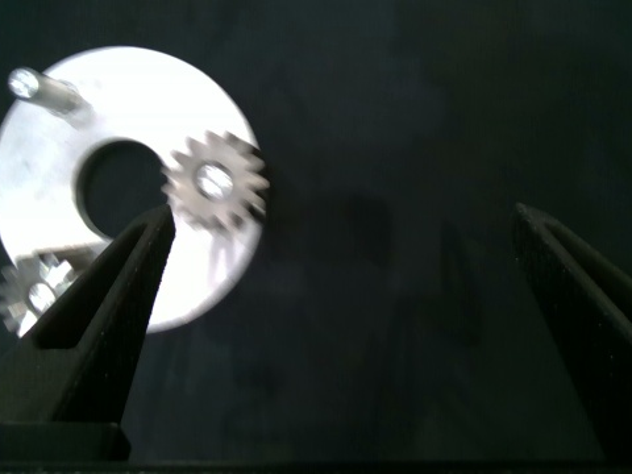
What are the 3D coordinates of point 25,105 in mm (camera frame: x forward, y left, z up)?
(197, 138, 62)

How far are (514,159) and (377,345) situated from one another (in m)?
0.105

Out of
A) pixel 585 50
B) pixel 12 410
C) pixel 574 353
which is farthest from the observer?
pixel 585 50

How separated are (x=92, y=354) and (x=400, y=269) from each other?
0.149m

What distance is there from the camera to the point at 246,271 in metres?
0.203

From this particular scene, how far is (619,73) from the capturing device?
19.0 cm

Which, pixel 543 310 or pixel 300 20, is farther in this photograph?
pixel 300 20

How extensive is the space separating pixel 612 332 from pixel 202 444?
192 millimetres

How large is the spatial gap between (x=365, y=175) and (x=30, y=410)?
0.524ft

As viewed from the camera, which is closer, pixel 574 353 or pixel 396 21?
pixel 574 353

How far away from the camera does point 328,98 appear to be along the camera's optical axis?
0.196 metres

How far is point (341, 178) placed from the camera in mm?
198

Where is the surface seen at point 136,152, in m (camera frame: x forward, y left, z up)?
(0.202, 0.086, 0.041)

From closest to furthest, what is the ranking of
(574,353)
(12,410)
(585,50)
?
(12,410)
(574,353)
(585,50)

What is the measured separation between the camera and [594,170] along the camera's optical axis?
0.633ft

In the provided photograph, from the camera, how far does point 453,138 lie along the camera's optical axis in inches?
7.67

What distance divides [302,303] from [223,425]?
74 mm

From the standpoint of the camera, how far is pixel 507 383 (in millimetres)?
201

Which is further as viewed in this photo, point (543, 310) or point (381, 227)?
point (381, 227)

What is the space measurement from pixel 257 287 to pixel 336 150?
0.074m

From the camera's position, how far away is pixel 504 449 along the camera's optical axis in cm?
20.3

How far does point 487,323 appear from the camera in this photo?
0.200 m

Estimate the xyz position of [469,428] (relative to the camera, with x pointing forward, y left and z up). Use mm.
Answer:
(203, -72, -91)
